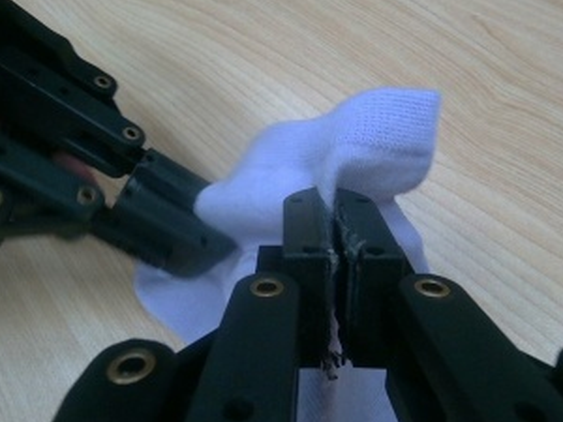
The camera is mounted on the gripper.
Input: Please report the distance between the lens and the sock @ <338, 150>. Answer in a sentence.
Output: From the lens, the sock @ <338, 150> is about 103 millimeters away.
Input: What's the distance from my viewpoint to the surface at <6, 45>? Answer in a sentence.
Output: Looking through the camera, the surface at <6, 45> is about 123 millimeters away.
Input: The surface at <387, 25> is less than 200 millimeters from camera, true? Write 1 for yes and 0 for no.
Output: 0
